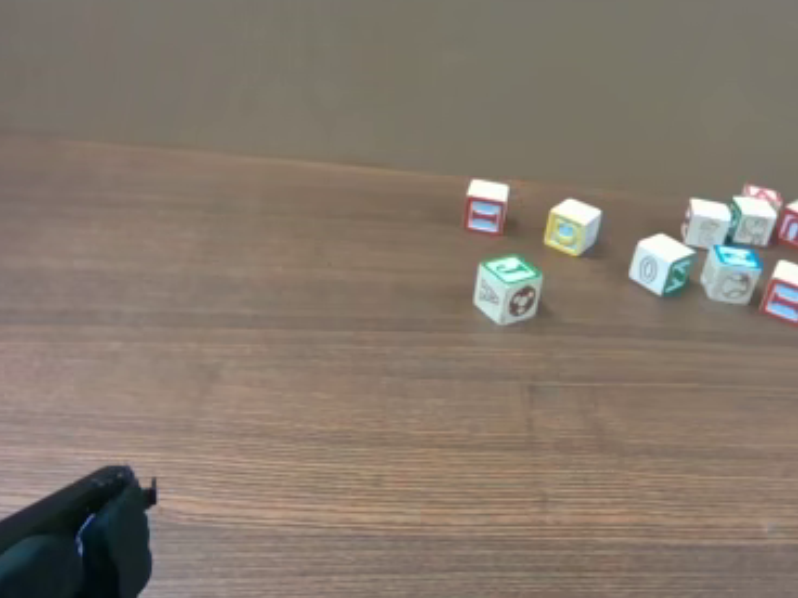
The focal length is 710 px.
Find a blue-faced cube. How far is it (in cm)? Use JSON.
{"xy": [506, 297], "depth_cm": 42.6}
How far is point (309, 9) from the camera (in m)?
0.553
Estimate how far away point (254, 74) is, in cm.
57.6
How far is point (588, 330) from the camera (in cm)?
44.4
